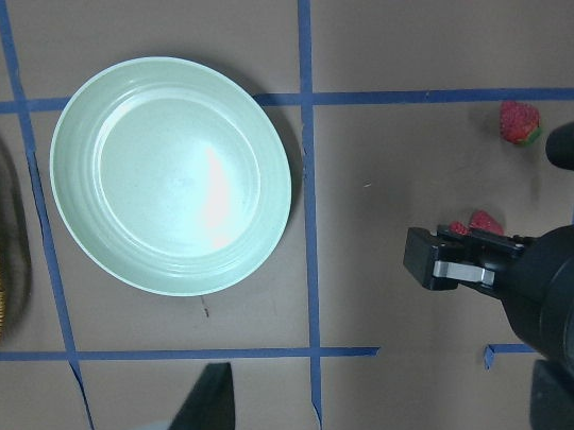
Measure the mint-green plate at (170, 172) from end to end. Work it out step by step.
Physical size ≈ 19.4 cm
Endpoints: (51, 176), (289, 176)
Size in the image = 289 - 51 = 238 px
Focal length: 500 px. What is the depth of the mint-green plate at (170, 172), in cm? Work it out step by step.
Depth = focal length × physical size / size in the image = 500 × 19.4 / 238 = 40.8 cm
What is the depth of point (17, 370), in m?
0.488
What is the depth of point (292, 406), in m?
0.501
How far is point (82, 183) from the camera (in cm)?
41.8
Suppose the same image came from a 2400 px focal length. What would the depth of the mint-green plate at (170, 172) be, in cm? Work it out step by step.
Depth = focal length × physical size / size in the image = 2400 × 19.4 / 238 = 195.6 cm
